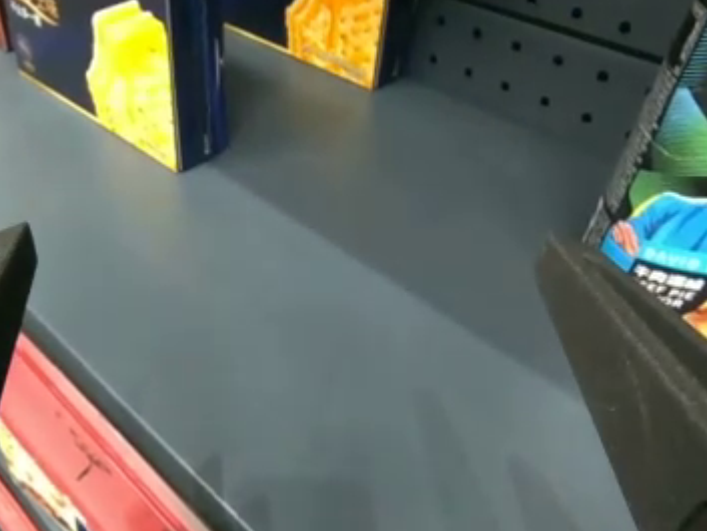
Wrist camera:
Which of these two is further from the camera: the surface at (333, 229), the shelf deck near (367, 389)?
surface at (333, 229)

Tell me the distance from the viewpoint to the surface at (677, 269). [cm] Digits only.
24.8

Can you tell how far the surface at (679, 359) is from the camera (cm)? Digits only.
10.0

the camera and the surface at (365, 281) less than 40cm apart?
yes

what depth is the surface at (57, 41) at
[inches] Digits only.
12.6

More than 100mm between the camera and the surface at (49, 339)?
yes

